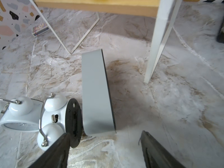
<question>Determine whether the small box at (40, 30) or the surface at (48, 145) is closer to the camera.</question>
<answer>The surface at (48, 145)</answer>
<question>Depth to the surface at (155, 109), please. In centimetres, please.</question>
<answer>About 21.2 cm</answer>
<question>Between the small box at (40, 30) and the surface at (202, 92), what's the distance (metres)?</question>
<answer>About 0.644 m</answer>
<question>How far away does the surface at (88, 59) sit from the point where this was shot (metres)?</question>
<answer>About 0.170 m</answer>
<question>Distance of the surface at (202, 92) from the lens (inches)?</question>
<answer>About 8.3 in</answer>
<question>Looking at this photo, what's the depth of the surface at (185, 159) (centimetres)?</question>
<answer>About 17.0 cm</answer>
